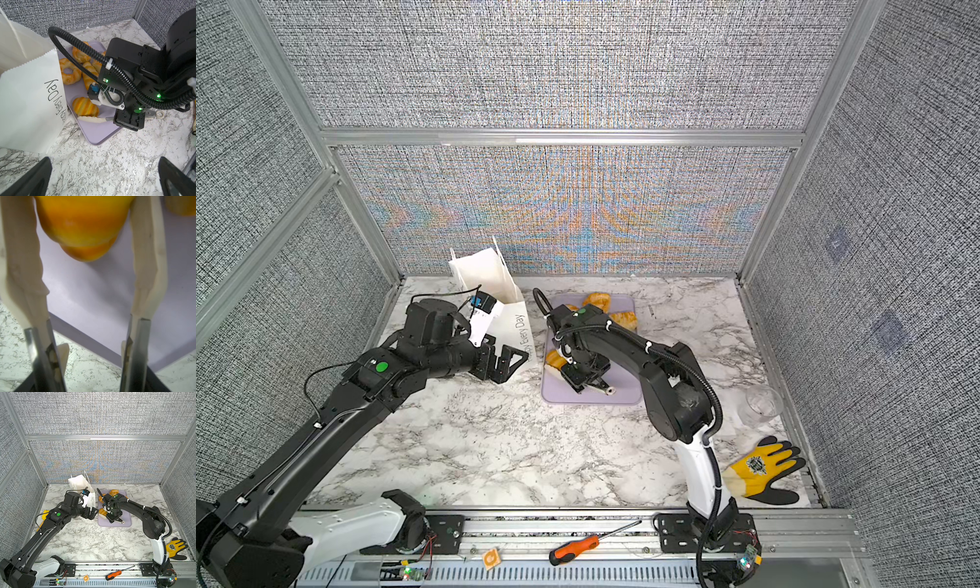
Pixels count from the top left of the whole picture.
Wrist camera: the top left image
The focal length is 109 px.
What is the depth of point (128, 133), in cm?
39.0
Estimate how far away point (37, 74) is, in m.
0.124
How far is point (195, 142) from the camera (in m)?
0.443
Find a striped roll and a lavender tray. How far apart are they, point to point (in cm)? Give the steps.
Striped roll: pixel (85, 107), depth: about 34.8 cm
Lavender tray: pixel (95, 135), depth: about 35.6 cm
Difference in the image plane: about 9.3 cm
Depth difference = 35.6 - 34.8 = 0.8 cm
Total distance = sqrt(difference in the image plane^2 + depth difference^2) = sqrt(9.3^2 + 0.8^2) = 9.3 cm
